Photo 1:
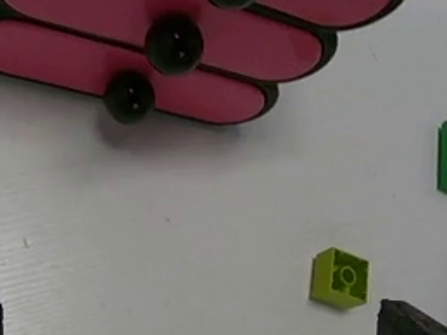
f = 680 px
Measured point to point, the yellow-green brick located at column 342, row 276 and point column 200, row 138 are 13.4 cm apart.
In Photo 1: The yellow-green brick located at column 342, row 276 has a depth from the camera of 45.7 cm.
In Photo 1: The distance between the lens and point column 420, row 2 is 64.9 cm.
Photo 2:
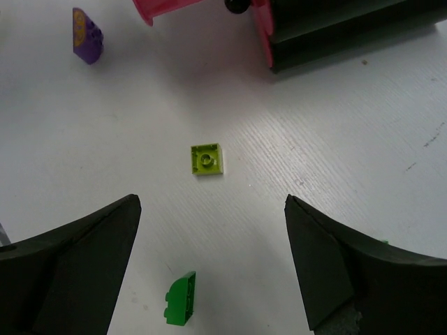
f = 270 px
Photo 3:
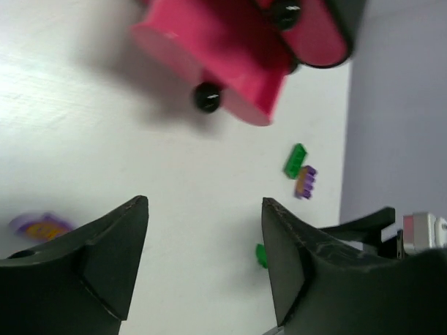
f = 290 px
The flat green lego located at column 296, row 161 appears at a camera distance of 54.7 cm.
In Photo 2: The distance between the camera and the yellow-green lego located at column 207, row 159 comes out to 31.5 cm.
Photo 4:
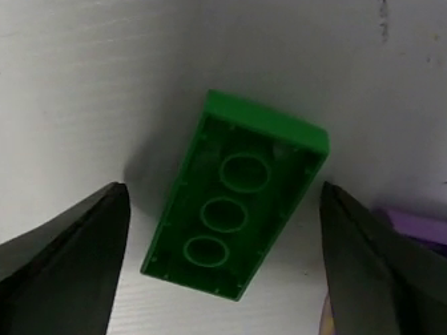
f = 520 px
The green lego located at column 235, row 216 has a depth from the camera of 14.3 cm.
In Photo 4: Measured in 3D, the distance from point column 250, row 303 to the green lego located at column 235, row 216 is 5.4 cm.
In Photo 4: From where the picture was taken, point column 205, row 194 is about 13.9 cm away.
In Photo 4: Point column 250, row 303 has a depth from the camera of 18.4 cm.
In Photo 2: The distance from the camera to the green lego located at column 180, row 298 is 27.8 cm.
